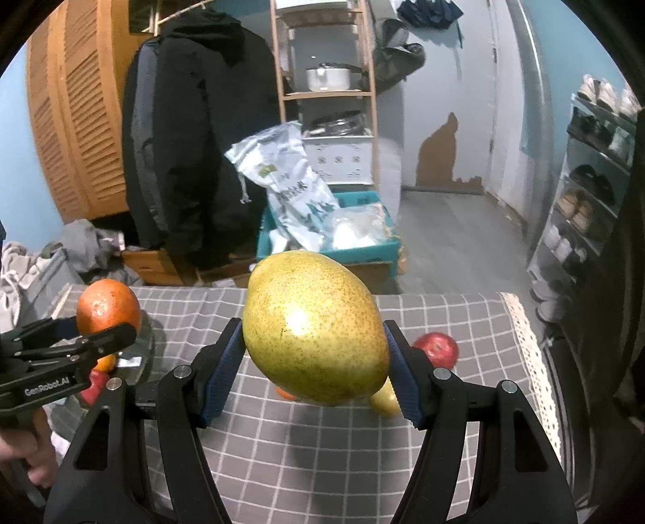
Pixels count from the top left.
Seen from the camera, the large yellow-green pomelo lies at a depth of 3 inches.
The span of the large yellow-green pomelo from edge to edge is 2 inches.
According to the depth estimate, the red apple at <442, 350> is 11 inches from the camera.
